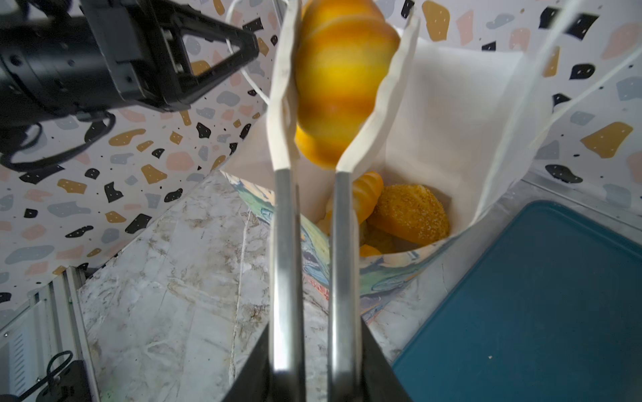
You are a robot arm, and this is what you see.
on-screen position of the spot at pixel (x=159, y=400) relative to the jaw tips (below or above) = Below.
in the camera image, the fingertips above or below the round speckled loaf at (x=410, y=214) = Below.
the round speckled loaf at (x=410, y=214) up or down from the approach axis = Down.
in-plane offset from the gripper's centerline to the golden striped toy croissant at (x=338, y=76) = 1.1 centimeters right, 8.8 centimeters up.
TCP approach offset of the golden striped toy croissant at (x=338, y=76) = 4.8 centimeters.
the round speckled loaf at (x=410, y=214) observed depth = 27.0 centimeters.
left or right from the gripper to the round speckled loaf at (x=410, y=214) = Right.
